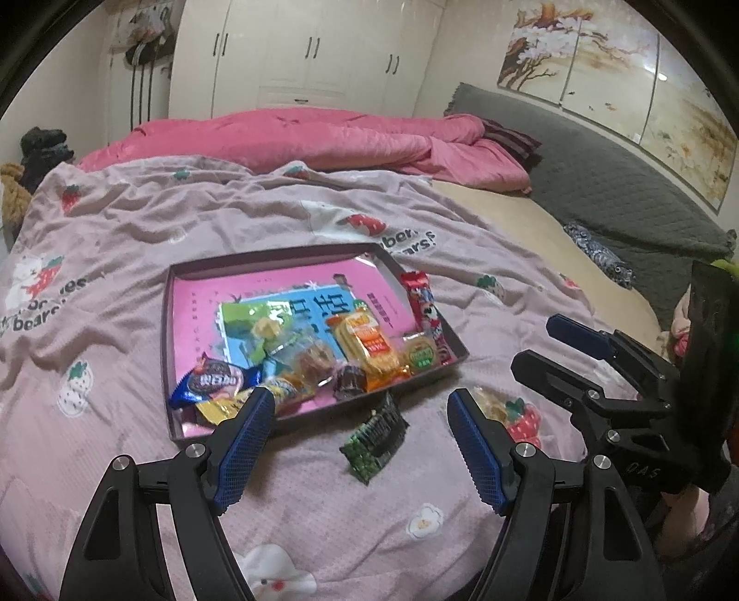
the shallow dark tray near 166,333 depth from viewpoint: 23.8 cm
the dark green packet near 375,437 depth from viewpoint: 21.5 cm
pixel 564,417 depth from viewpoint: 28.9 cm
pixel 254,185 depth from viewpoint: 51.2 cm
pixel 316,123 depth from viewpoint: 76.5 cm
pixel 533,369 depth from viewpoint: 12.9 cm
